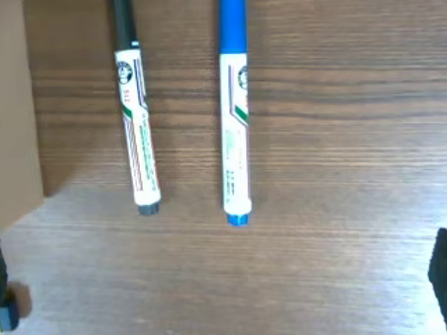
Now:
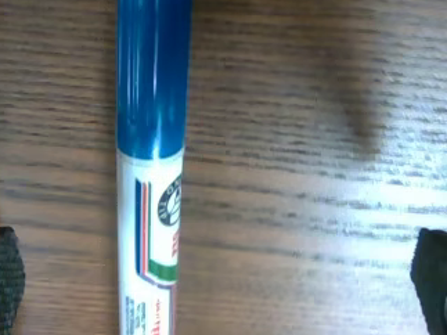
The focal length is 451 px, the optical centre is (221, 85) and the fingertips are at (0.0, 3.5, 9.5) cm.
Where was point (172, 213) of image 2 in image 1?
[243, 83]
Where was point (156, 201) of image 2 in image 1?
[236, 75]
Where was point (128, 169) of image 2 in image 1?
[224, 59]
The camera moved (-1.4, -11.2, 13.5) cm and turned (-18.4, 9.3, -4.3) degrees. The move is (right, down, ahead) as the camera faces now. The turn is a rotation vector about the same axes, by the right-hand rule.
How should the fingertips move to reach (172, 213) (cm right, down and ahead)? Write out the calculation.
In image 1: (243, 83)
Lens distortion: small
With the camera's turn undone = (243, 83) rotated by (18.4, -9.3, 4.3) degrees = (174, -69)
Parallax in y = -69 − 213 = -282 px
Pixels from centre = -69 − 85 = -154 px
Depth = (focal length × move down − pixels from centre × move ahead) ÷ parallax = (451 × (-11.2) − (-154) × 13.5) ÷ (-282) = (-5051.2 − (-2079)) ÷ (-282) = -2972.2 ÷ (-282) = 10.5 cm
Right of the camera = (x − centre x) × depth ÷ focal length = (172 − 221) × 10.5 ÷ 451 = -1.1 cm
Down from the camera = (y − centre y) × depth ÷ focal length = (213 − 85) × 10.5 ÷ 451 = 3.0 cm
Offset = (right, down, depth) − fingertips = (-1.1, 3.0, 10.5) − (0.0, 3.5, 9.5) = (-1.1, -0.5, 1.0) cm
Between the fingers? maybe
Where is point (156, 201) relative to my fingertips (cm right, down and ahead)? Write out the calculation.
In image 1: (236, 75)
Lens distortion: small
With the camera's turn undone = (236, 75) rotated by (18.4, -9.3, 4.3) degrees = (167, -79)
Parallax in y = -79 − 201 = -280 px
Pixels from centre = -79 − 85 = -164 px
Depth = (focal length × move down − pixels from centre × move ahead) ÷ parallax = (451 × (-11.2) − (-164) × 13.5) ÷ (-280) = (-5051.2 − (-2214)) ÷ (-280) = -2837.2 ÷ (-280) = 10.1 cm
Right of the camera = (x − centre x) × depth ÷ focal length = (156 − 221) × 10.1 ÷ 451 = -1.5 cm
Down from the camera = (y − centre y) × depth ÷ focal length = (201 − 85) × 10.1 ÷ 451 = 2.6 cm
Offset = (right, down, depth) − fingertips = (-1.5, 2.6, 10.1) − (0.0, 3.5, 9.5) = (-1.5, -0.9, 0.6) cm
Between the fingers? maybe
